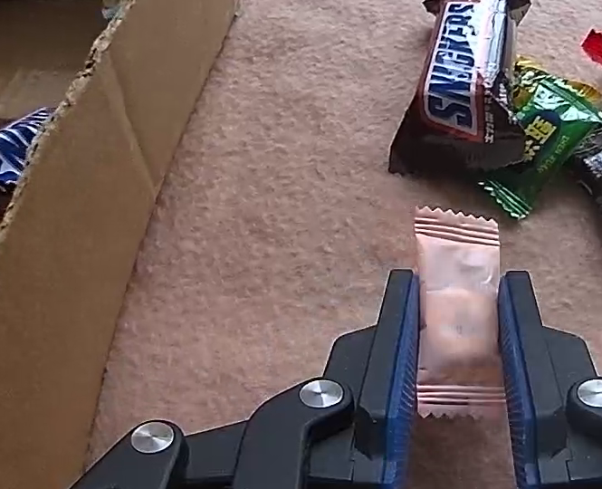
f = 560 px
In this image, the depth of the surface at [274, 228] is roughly 0.160 meters.
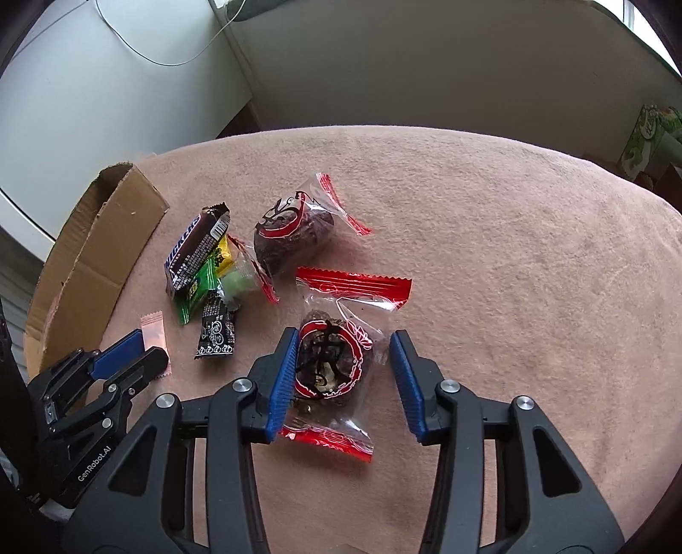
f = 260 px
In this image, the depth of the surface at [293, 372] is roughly 0.100 meters.
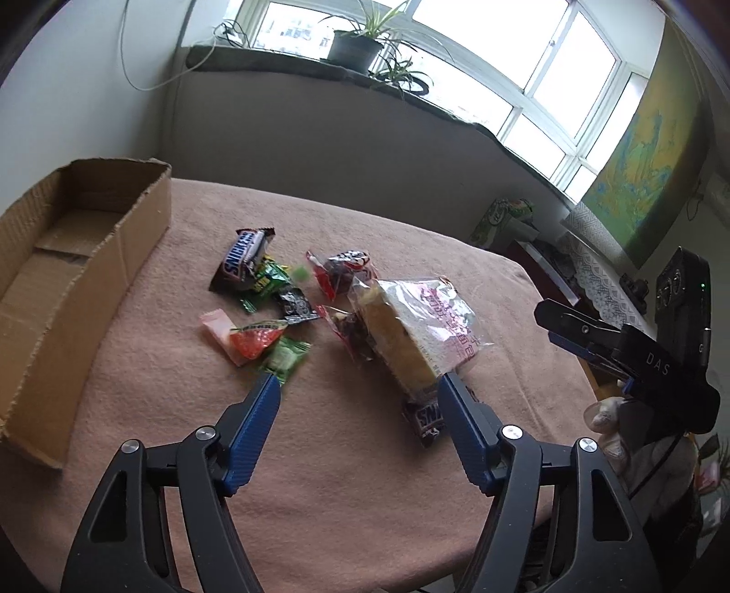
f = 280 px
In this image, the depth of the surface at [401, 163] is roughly 0.753 meters.
